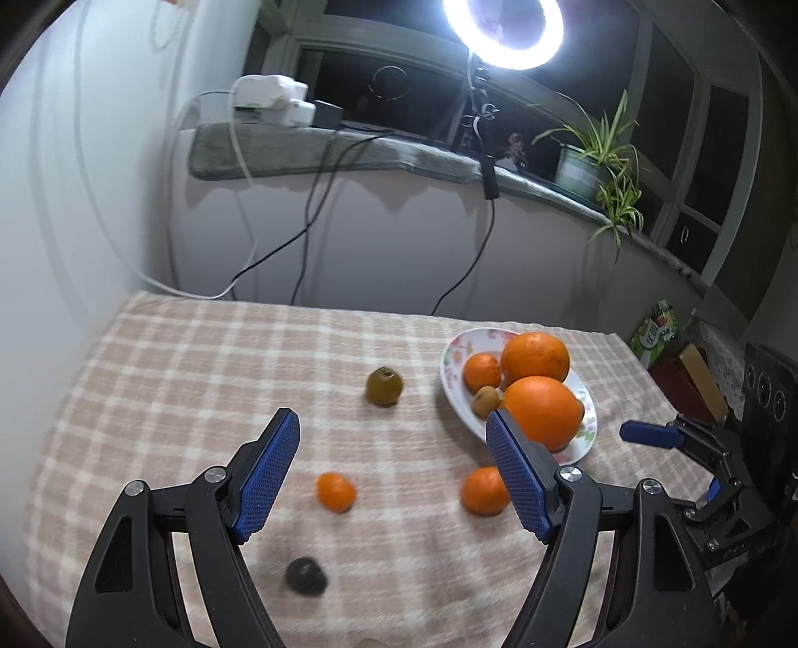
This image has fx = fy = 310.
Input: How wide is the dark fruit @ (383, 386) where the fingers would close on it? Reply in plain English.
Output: Roughly 0.030 meters.
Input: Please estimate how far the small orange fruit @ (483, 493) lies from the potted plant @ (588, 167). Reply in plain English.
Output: About 0.635 meters.
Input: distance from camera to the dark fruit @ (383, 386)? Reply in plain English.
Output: That's 0.252 meters.
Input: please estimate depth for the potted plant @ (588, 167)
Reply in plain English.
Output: 0.472 meters.
